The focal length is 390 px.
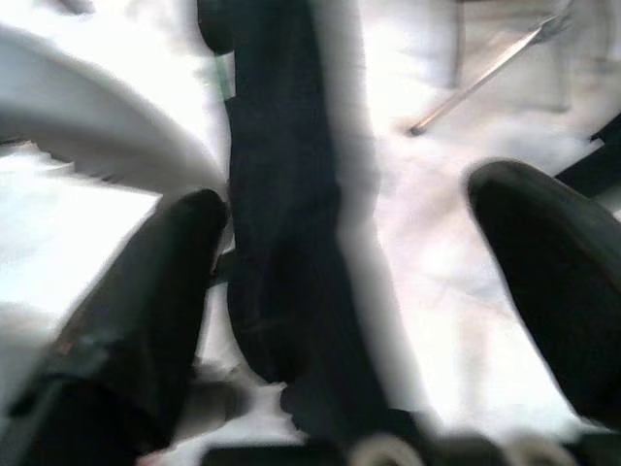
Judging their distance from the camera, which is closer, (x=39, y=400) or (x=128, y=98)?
(x=39, y=400)

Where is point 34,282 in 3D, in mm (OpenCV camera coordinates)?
(-650, 129, 897)

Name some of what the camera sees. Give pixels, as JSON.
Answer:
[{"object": "black garment", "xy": [281, 193]}]

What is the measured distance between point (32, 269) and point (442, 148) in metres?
1.063

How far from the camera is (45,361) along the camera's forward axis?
2.79 inches

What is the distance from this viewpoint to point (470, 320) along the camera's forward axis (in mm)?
874

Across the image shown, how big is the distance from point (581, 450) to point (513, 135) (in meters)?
1.134

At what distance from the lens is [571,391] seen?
71 millimetres

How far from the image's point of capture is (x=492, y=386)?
822mm

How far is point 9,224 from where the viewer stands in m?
0.939

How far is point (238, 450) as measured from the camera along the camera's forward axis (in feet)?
0.209

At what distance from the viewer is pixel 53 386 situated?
0.066 meters

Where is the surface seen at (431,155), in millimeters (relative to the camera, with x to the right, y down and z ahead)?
(314, -187, 1022)

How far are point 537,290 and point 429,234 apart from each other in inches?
35.52

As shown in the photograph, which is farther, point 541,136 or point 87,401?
point 541,136

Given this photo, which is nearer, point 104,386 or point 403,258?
point 104,386

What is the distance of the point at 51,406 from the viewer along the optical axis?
64 millimetres
